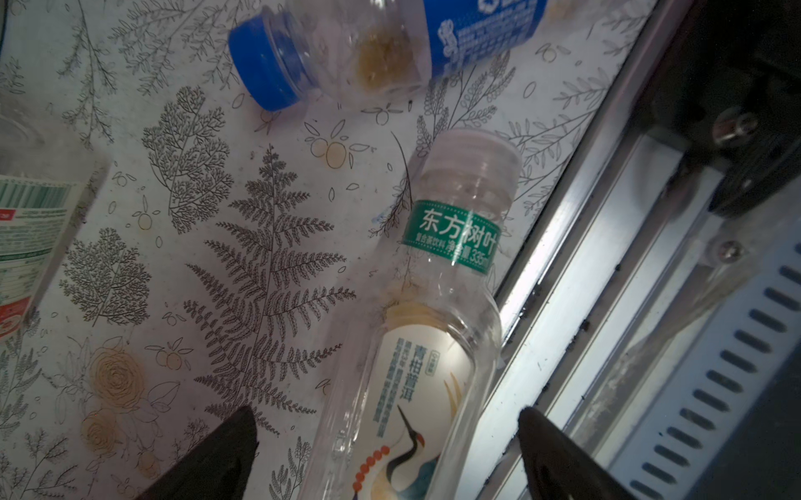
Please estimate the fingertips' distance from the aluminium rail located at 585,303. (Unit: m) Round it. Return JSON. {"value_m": 0.12}
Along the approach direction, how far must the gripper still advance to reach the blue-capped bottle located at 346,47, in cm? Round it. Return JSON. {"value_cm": 7}
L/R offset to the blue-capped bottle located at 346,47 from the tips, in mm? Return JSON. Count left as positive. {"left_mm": 17}
